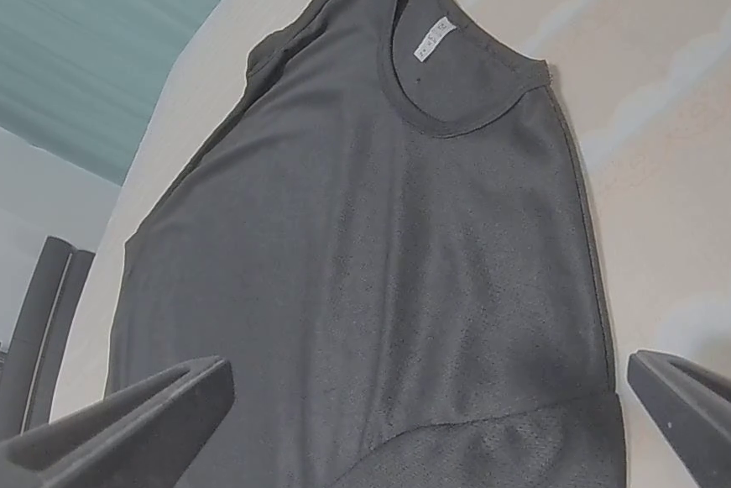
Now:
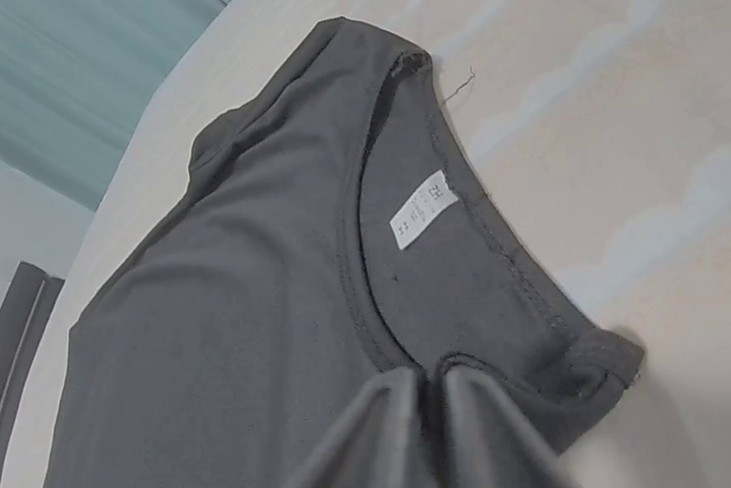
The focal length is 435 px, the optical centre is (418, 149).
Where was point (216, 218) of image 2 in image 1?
[273, 106]
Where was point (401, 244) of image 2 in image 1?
[422, 59]
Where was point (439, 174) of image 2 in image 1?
[443, 18]
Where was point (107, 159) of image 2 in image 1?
[128, 133]
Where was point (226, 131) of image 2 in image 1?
[275, 44]
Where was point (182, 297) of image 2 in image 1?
[248, 165]
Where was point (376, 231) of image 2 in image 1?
[405, 62]
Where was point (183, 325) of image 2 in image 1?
[252, 180]
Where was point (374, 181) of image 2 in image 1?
[401, 37]
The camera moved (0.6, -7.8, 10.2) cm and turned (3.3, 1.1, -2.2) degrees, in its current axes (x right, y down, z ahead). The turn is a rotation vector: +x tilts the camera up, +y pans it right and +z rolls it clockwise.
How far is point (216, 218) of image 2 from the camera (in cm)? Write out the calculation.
Match in image 1: (273, 106)
Lens distortion: too large to triangulate
Estimated depth ≈ 31.3 cm
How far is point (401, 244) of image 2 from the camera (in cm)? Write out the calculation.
Match in image 1: (422, 59)
Lens distortion: small
Without the rotation = (422, 59) rotated by (-3.3, -1.1, 2.2) degrees = (417, 85)
Disparity in y = 85 - 244 = -159 px
Pixels from centre = 85 - 149 = -64 px
Depth = (focal length × move down - pixels from centre × move ahead) / disparity = (435 × (-7.8) - (-64) × 10.2) / (-159) = (-3393 - (-652.8)) / (-159) = -2740.2 / (-159) = 17.2 cm
